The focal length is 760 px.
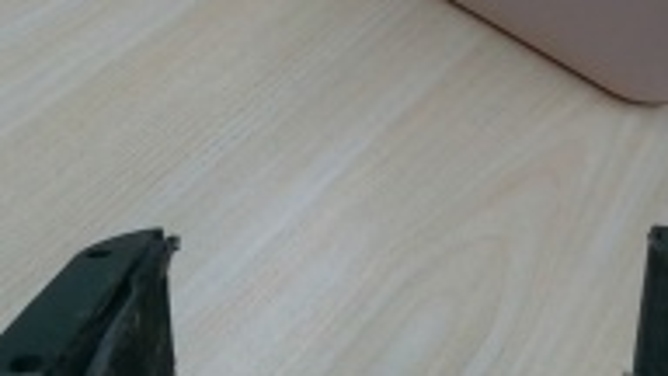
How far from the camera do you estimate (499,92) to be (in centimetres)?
24.0

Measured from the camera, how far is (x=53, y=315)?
0.08m

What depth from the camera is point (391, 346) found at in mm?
189

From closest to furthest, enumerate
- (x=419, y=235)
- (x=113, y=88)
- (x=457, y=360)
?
1. (x=457, y=360)
2. (x=419, y=235)
3. (x=113, y=88)

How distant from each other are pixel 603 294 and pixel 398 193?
0.06 m

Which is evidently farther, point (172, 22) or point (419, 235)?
point (172, 22)

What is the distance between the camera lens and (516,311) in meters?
0.20

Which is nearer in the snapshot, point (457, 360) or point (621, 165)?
point (457, 360)

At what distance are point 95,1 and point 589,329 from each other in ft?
0.61

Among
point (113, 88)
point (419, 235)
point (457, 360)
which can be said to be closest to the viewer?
point (457, 360)

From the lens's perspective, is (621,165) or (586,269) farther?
(621,165)

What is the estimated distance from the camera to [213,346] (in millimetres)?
187

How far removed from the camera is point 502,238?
20.9cm

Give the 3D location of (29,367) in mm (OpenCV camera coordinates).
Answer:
(-28, 17, 69)

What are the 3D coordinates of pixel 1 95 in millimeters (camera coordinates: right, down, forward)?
(-100, -27, 230)

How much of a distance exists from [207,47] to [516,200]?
10.9cm

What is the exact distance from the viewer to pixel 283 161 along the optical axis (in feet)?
0.72

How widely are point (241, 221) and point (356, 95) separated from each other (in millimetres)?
57

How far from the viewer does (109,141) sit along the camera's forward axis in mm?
222

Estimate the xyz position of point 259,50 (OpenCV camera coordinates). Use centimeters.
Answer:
(-2.4, -4.4, 24.6)

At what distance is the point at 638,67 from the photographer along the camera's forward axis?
8.95 inches

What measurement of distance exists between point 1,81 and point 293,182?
96 millimetres

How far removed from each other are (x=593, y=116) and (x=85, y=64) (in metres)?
0.16
